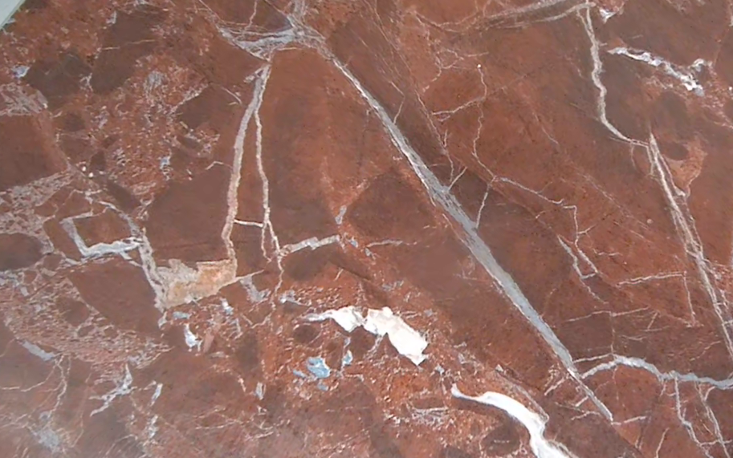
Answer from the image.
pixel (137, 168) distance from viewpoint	26.7 centimeters
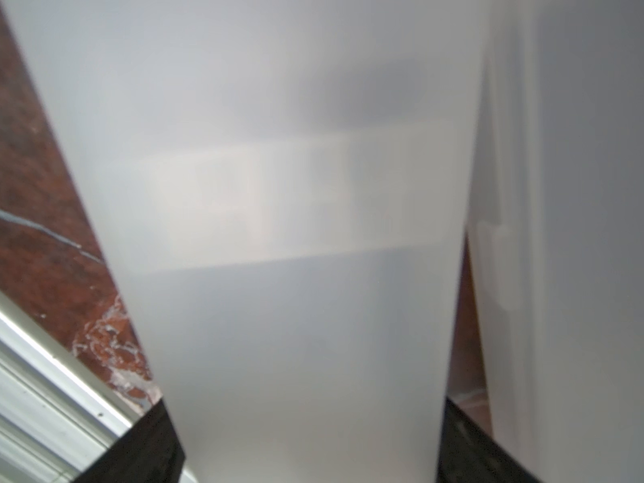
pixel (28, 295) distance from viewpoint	7.7 centimeters
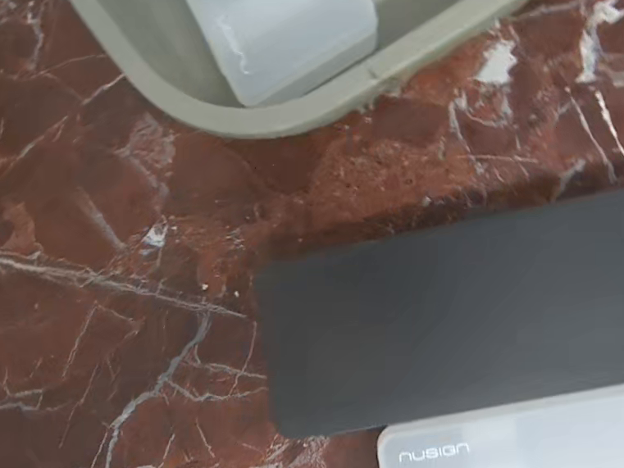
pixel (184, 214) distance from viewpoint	26.4 centimeters
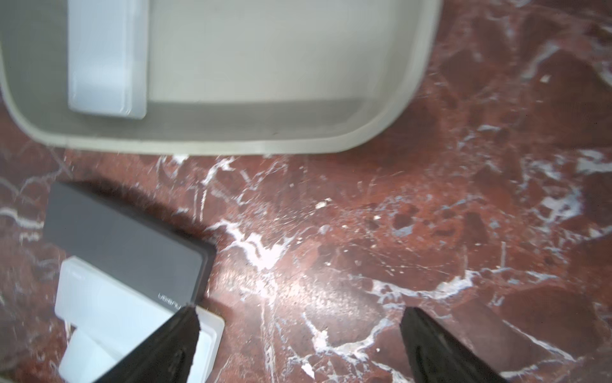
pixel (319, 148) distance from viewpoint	14.1 centimeters
